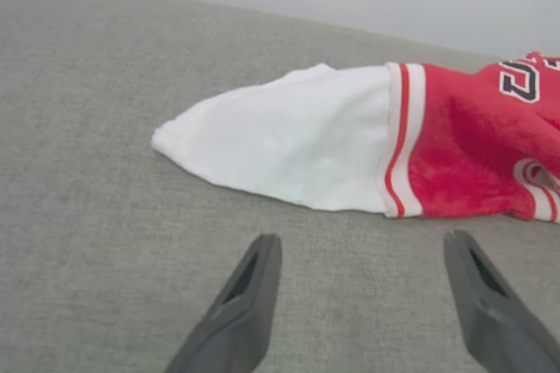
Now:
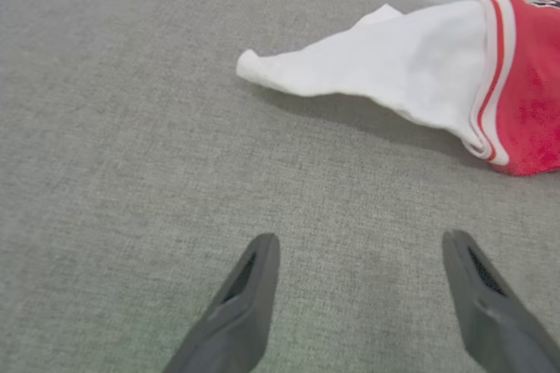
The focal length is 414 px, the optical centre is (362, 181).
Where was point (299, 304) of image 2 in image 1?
[269, 372]
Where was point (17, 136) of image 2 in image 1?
out of view
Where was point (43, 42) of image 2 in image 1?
out of view
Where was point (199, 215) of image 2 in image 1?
[167, 295]
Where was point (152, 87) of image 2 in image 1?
[111, 167]
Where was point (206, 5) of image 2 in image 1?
[158, 71]
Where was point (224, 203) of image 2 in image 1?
[190, 279]
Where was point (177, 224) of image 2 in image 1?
[147, 307]
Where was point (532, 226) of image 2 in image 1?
hidden
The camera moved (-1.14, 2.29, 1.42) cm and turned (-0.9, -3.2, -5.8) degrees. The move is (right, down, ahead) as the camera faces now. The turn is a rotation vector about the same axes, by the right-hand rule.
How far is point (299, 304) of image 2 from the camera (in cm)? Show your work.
Match in image 1: (269, 372)
Lens distortion: small
Without the rotation = (269, 372) rotated by (0.9, 3.2, 5.8) degrees = (275, 353)
Disparity in y = 353 - 304 = 49 px
Pixels from centre = 353 - 181 = 172 px
Depth = (focal length * move down - pixels from centre * move ahead) / disparity = (414 * 2.29 - 172 * 1.42) / 49 = (948.06 - 244.24) / 49 = 703.82 / 49 = 14.4 cm
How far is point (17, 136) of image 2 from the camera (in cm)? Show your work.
Match in image 1: out of view, so can't triangulate
Depth by eye ~ 16.4 cm
